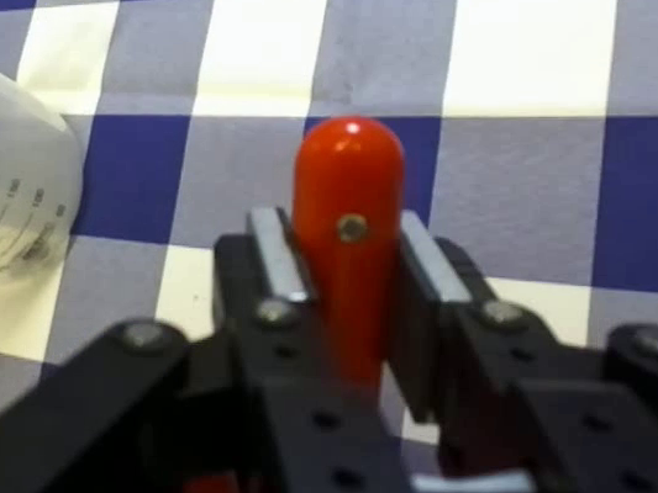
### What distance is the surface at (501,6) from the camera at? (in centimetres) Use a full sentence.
From the lens, the surface at (501,6) is about 26.1 cm away.

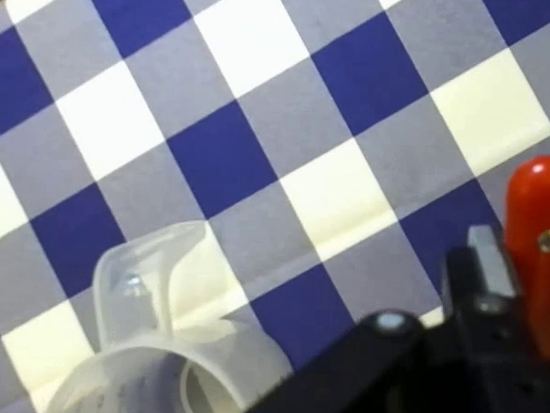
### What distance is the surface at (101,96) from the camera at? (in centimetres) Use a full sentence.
From the lens, the surface at (101,96) is about 35.9 cm away.

